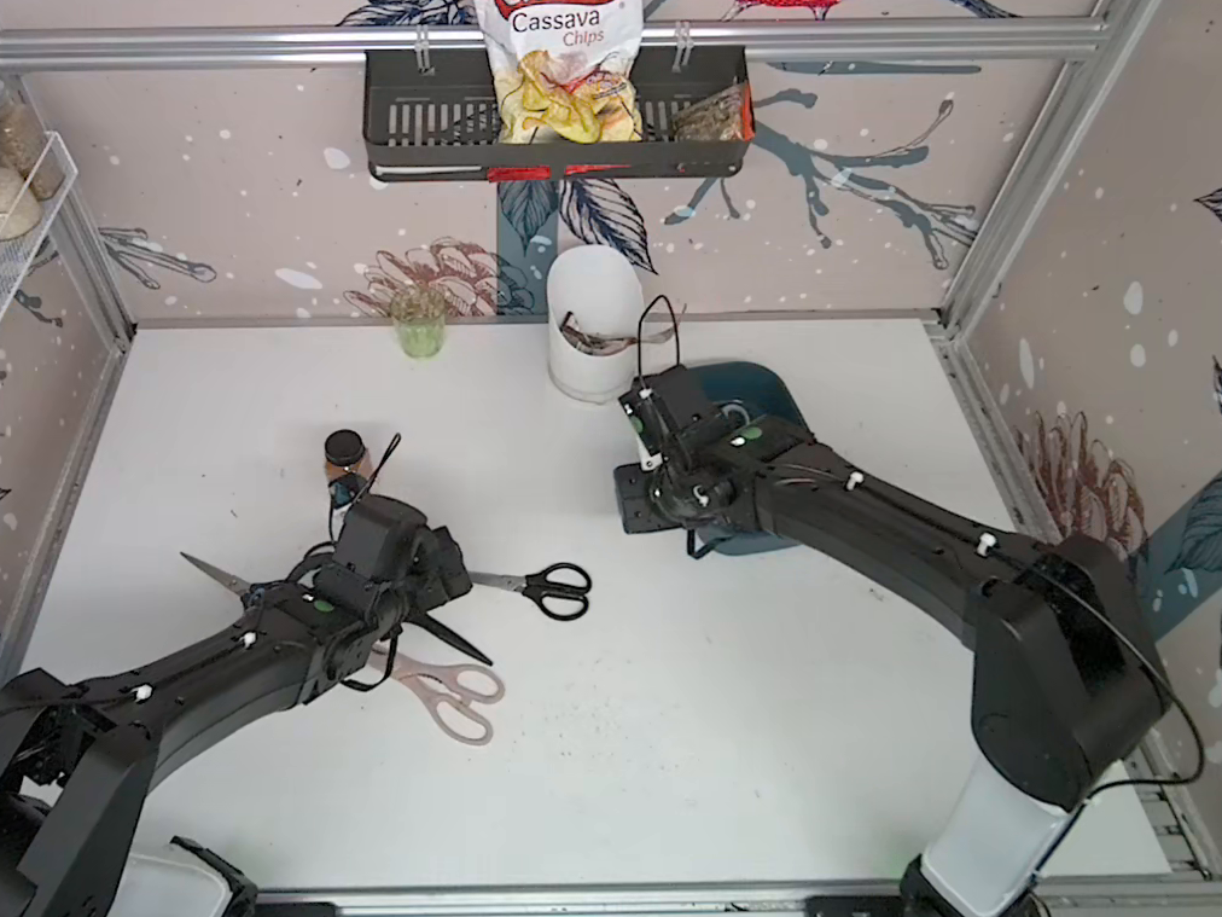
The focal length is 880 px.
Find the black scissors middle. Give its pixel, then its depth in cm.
(560, 587), 96.5 cm
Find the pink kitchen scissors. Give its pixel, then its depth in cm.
(452, 695), 89.4 cm
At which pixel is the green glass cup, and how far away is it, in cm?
(419, 340), 114.7 cm
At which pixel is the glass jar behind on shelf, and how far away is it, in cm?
(40, 167), 88.0 cm
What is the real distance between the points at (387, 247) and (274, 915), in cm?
78.3
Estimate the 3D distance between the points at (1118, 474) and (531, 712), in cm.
69.0
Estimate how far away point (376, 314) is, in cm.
127.6
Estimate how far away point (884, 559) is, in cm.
55.0
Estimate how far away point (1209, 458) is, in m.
0.831
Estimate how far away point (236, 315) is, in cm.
126.1
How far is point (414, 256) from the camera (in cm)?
121.0
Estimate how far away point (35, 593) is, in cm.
103.1
